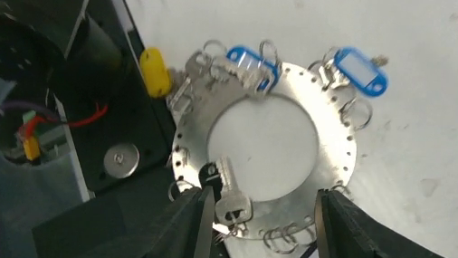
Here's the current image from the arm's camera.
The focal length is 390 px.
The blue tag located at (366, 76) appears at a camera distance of 30.6 centimeters.
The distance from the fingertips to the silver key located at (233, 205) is 14.1 centimeters.
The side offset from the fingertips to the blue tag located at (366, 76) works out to 7.7 centimeters to the right.
